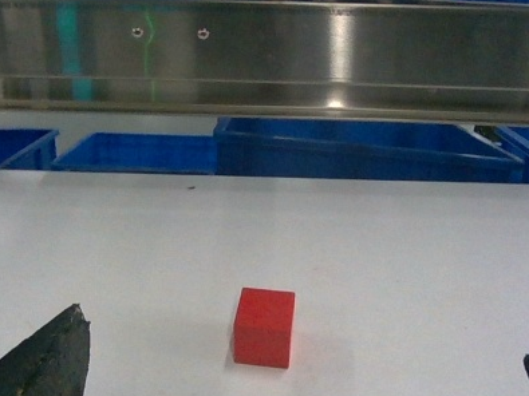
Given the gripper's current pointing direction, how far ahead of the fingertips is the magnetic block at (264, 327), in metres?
0.169 metres
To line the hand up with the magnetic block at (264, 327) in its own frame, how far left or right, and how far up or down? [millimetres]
Left 11 millimetres; down 154 millimetres
